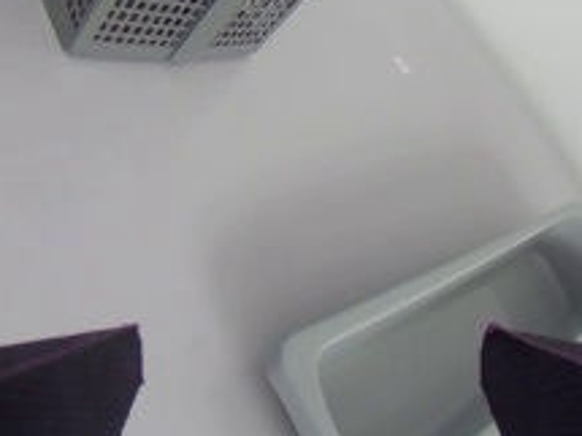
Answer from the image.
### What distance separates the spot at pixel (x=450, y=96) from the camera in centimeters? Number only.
57.9

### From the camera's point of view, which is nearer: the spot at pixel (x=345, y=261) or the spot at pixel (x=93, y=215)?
spot at pixel (x=93, y=215)

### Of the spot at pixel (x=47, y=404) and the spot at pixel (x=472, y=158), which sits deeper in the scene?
spot at pixel (x=472, y=158)

